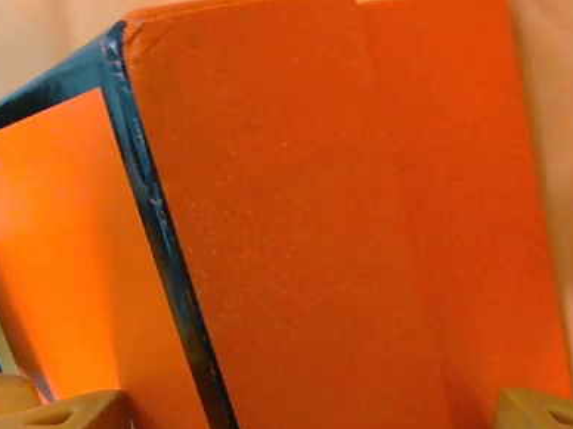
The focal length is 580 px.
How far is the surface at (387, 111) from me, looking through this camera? 3.0 inches
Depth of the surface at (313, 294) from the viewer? 2.7 inches
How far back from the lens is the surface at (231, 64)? 2.4 inches
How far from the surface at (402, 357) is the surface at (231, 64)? 1.7 inches
